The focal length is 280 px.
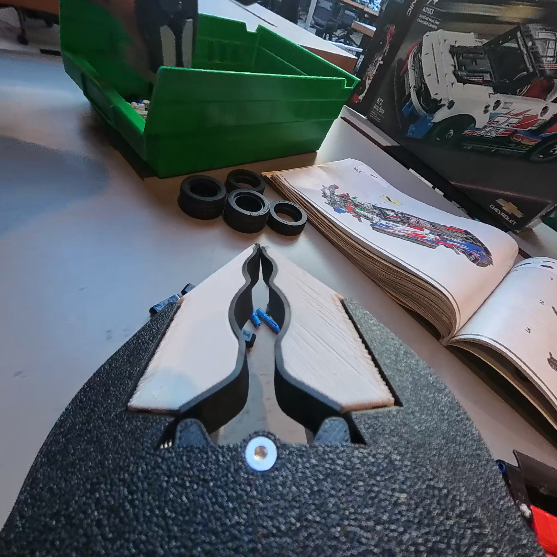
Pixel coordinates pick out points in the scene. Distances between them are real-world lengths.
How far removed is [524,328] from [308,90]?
317 millimetres

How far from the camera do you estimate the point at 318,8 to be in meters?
4.070

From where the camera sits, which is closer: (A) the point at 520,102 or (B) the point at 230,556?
(B) the point at 230,556

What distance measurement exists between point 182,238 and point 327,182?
0.206m

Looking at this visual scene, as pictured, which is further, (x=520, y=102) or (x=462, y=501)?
(x=520, y=102)

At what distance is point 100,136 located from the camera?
29.9 cm

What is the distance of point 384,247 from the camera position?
0.877 ft

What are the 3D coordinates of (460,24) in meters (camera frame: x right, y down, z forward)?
(0.287, -0.404, 0.454)

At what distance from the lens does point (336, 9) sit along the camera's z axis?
4.116m

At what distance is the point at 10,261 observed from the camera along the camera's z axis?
0.178m

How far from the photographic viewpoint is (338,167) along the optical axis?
1.335 ft

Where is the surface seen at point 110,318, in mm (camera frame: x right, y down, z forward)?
(-111, 26, 175)

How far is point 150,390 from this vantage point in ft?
0.215

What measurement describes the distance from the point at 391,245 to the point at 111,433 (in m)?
0.269

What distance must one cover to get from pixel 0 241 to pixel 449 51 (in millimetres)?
662

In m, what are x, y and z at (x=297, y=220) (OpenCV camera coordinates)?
(0.019, -0.063, 0.301)

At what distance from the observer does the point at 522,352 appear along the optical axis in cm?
22.0

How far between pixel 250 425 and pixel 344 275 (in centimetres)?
16.1

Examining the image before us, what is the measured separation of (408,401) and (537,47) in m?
0.567

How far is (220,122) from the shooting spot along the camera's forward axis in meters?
0.274
